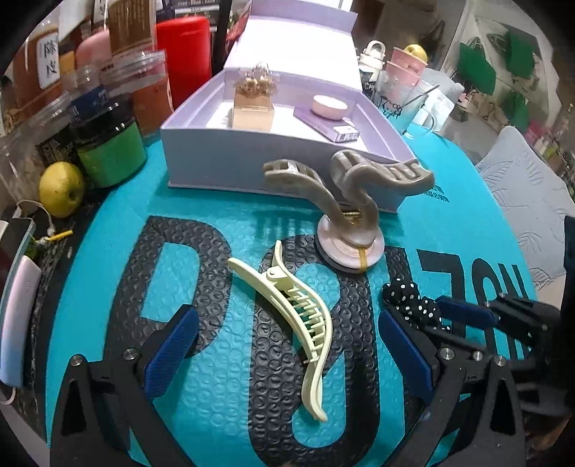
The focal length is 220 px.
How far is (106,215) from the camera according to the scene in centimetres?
14.6

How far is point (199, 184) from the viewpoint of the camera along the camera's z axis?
0.174m

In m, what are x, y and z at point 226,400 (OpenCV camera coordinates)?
(-0.033, 0.085, 0.094)

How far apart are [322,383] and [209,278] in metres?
0.096

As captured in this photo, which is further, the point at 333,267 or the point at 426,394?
the point at 333,267

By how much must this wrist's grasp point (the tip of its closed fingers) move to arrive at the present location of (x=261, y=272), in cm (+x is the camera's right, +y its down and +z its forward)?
(-1.6, -1.5, 1.5)

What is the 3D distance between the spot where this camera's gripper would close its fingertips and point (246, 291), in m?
0.026

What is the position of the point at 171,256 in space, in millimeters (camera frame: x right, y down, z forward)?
(-79, 9, 138)

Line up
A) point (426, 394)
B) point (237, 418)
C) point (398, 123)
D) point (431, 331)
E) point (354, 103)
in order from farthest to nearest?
point (354, 103) > point (398, 123) > point (431, 331) > point (237, 418) > point (426, 394)

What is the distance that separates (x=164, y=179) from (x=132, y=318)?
0.423 feet

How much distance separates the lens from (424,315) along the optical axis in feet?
0.403

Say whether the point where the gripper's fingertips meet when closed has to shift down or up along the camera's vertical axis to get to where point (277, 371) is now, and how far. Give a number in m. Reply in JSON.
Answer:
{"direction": "down", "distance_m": 0.038}

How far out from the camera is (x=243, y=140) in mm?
143

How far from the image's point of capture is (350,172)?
0.411ft

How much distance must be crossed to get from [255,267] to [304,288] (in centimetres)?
3.7

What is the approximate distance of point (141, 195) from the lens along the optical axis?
0.163 metres

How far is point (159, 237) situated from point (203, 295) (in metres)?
0.058

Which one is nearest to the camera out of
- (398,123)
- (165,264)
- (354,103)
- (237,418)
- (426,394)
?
(426,394)

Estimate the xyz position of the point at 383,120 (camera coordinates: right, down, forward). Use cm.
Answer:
(12.1, -15.3, 22.6)

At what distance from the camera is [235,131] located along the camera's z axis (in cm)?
13.6

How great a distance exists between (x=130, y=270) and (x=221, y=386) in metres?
0.098

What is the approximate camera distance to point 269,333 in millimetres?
123

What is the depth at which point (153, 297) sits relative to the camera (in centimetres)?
11.9

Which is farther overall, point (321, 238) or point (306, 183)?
point (321, 238)

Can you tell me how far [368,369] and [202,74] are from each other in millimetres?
377

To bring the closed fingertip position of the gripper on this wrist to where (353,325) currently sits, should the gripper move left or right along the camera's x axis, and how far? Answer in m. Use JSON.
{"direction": "right", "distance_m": 0.045}

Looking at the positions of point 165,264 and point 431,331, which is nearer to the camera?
point 431,331
